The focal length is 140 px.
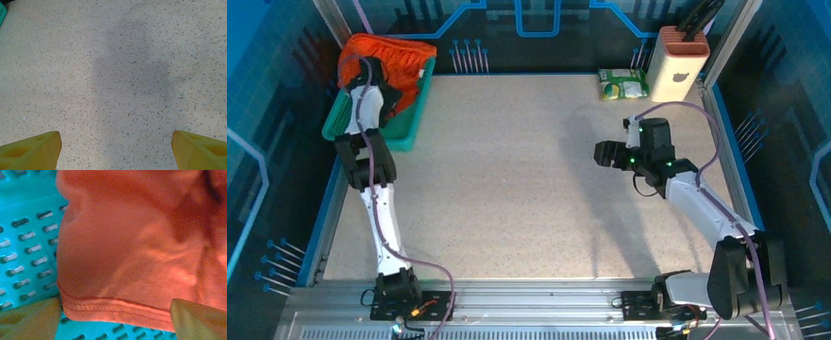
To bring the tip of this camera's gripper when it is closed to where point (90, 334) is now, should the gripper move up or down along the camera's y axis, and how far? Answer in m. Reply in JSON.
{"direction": "down", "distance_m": 0.027}

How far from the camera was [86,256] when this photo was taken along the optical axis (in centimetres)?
9.2

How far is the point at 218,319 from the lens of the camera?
6.9 centimetres

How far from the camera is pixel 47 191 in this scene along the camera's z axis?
0.091 meters

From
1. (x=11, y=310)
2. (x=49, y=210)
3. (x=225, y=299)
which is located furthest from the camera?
(x=225, y=299)

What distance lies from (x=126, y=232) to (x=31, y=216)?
0.064m

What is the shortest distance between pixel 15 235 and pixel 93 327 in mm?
86

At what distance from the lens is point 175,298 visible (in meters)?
0.087

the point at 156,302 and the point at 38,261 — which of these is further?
the point at 156,302

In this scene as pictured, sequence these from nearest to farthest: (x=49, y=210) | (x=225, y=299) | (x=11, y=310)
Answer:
(x=11, y=310) → (x=49, y=210) → (x=225, y=299)

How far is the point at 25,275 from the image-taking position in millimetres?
91

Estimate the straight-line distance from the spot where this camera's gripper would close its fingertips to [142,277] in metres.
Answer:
0.032

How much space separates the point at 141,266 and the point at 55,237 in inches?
2.62

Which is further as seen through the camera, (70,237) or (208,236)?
(208,236)

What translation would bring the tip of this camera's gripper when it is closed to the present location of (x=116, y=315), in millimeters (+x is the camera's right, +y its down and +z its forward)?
(1, 14, 15)

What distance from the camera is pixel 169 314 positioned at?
4.85 inches

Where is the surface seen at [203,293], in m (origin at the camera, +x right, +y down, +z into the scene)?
(0.082, 0.035, 0.124)

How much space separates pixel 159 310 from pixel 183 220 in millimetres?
79

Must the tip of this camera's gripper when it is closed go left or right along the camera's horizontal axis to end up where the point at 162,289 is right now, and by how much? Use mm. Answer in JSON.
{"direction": "right", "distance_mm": 41}

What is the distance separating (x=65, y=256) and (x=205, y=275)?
118 mm

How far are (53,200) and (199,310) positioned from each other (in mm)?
110

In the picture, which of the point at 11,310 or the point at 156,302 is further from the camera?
the point at 156,302

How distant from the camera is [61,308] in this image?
0.302 feet

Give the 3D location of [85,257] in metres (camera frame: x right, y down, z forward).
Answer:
(-0.019, 0.002, 0.092)

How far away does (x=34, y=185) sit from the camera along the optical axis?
8.7cm

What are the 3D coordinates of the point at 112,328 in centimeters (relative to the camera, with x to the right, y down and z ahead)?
(-0.1, 6.0, 11.2)

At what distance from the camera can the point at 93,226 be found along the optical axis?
0.088m
